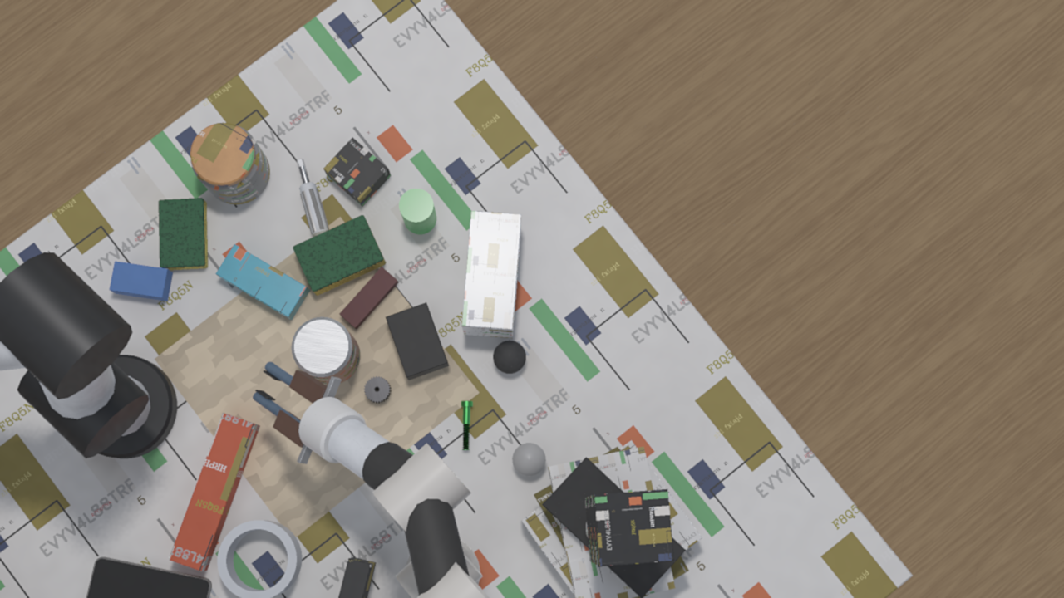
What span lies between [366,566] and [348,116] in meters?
0.589

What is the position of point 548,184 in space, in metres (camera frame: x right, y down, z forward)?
(0.021, -0.150, 1.990)

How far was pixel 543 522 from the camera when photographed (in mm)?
1869

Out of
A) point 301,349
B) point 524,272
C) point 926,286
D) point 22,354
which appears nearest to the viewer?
point 22,354

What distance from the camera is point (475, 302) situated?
1876 mm

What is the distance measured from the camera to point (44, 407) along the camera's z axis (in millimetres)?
1711

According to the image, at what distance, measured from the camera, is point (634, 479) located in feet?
6.031

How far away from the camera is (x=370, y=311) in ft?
6.375

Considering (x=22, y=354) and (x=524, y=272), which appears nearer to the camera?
(x=22, y=354)

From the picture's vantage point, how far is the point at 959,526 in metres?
2.835

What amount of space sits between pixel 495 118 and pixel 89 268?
56.3 centimetres

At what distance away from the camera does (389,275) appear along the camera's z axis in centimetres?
195.0

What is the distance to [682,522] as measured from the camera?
6.139 feet

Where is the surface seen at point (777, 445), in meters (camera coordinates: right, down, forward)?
(0.315, 0.188, 1.943)

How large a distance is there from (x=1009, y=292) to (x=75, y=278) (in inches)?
77.24

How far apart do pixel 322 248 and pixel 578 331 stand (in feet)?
1.134

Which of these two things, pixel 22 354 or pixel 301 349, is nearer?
pixel 22 354
